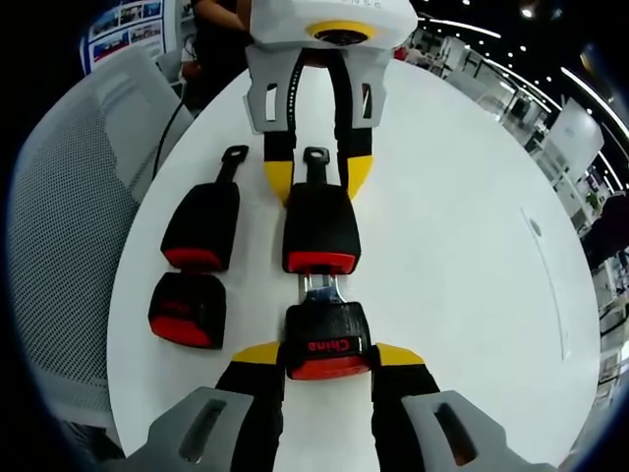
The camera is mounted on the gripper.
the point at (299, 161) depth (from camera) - 220 mm
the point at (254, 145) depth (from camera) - 229 mm
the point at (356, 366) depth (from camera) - 103 mm
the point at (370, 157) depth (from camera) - 161 mm
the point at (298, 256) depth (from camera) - 137 mm
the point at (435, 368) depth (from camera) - 129 mm
